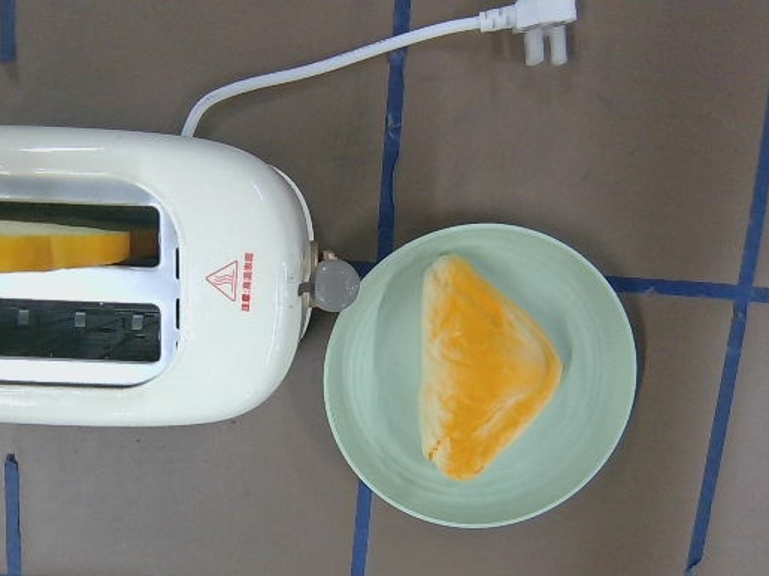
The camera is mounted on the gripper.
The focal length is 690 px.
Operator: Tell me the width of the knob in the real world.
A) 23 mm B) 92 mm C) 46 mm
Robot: A
